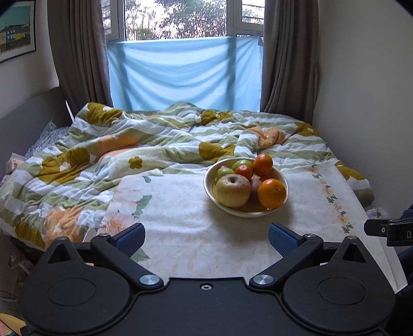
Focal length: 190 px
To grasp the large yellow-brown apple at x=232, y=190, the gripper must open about 67 mm.
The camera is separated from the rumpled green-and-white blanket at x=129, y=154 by 835 mm.
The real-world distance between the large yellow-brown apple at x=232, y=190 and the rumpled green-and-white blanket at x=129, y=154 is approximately 646 mm.
